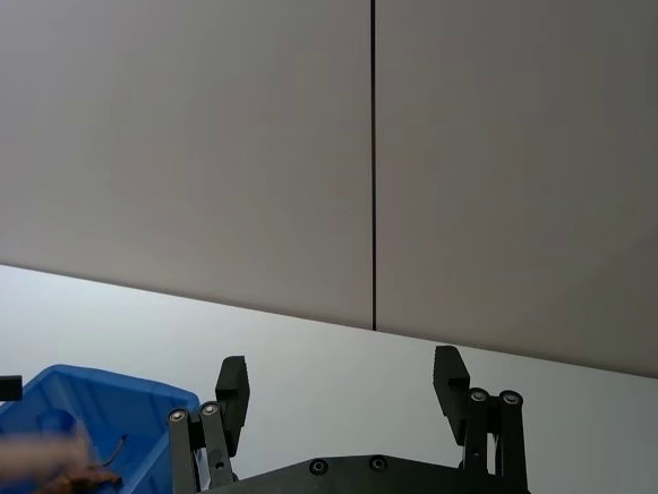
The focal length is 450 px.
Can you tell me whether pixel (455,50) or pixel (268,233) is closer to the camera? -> Going with pixel (455,50).
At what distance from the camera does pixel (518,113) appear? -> I'd say 41.9 cm.
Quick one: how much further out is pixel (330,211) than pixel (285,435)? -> Close to 8.9 cm.
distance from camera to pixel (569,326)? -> It's about 49.9 cm away.
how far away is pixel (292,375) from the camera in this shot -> 52.4 cm from the camera.
